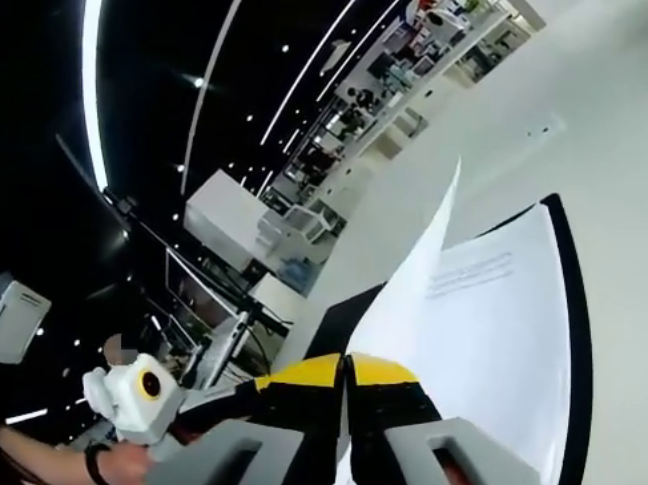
3D dist the surface at (115, 152) to the sheet at (414, 275)	367 cm
more distant: the surface at (236, 257) or the sheet at (414, 275)	the surface at (236, 257)
the surface at (286, 352) depth	63 cm
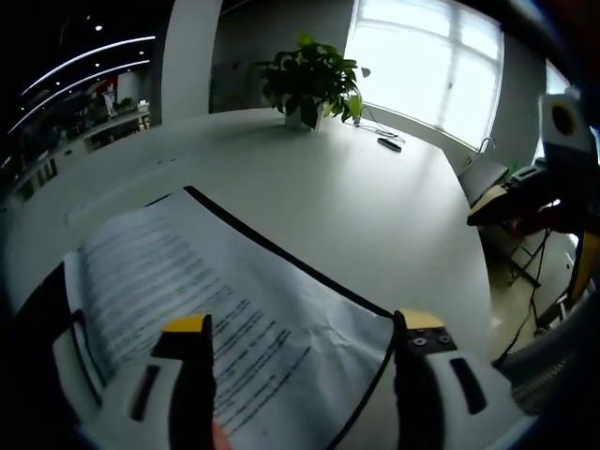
3D dist the top page at (216, 301) to the surface at (225, 199)	15 cm
more distant: the top page at (216, 301) or the surface at (169, 118)	the surface at (169, 118)
the surface at (216, 342) depth	10 cm
